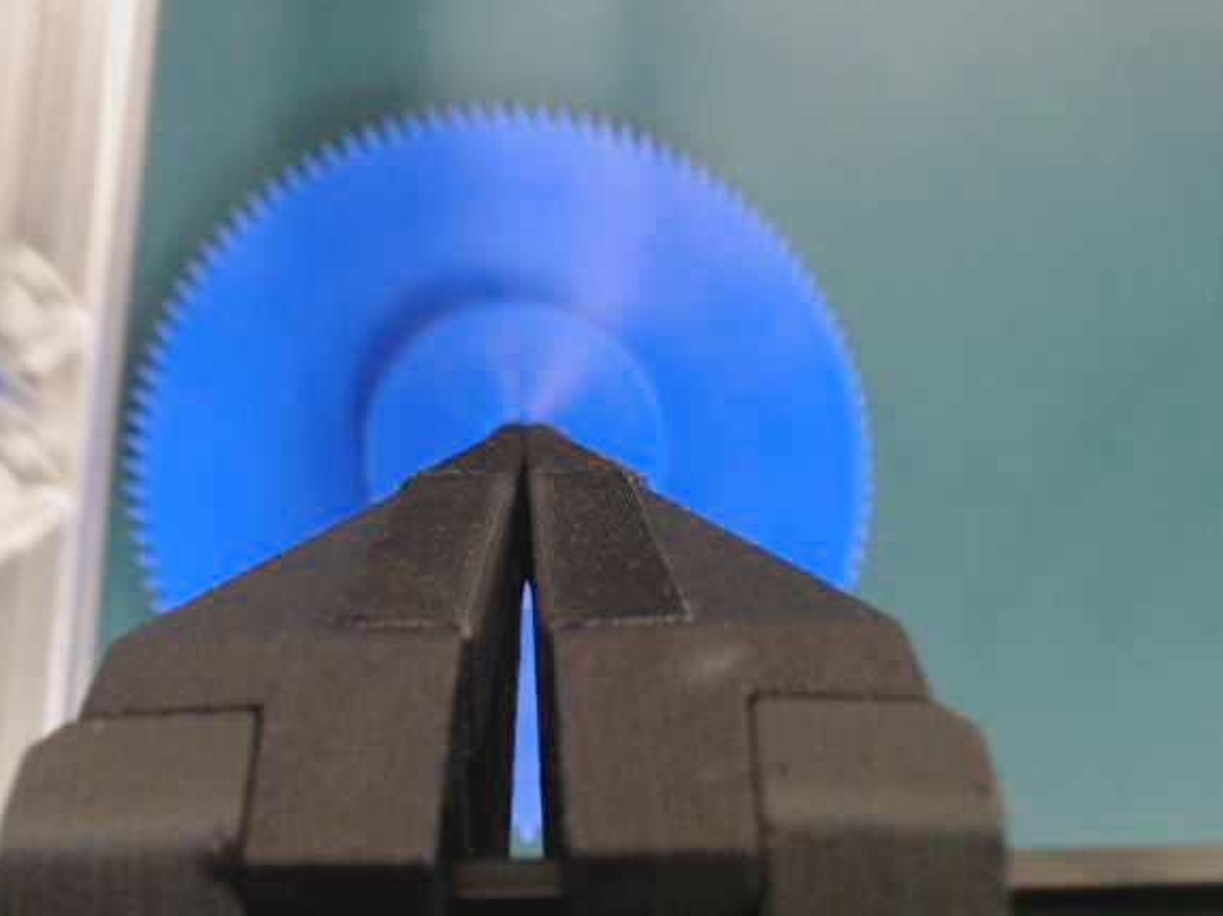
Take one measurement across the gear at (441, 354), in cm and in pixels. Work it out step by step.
True size ≈ 15.3 cm
Opposite edges: (149, 364), (845, 342)
Size in pixels = √((845 − 149)² + (364 − 342)²) = 696 px
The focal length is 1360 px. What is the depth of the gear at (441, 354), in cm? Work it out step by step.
Depth = focal length × true size ÷ size in pixels = 1360 × 15.3 ÷ 696 = 29.9 cm
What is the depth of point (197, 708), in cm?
9.0
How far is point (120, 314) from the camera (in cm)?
28.9
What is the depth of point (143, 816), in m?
0.082
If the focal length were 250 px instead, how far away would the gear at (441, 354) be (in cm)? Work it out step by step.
Depth = focal length × true size ÷ size in pixels = 250 × 15.3 ÷ 696 = 5.5 cm
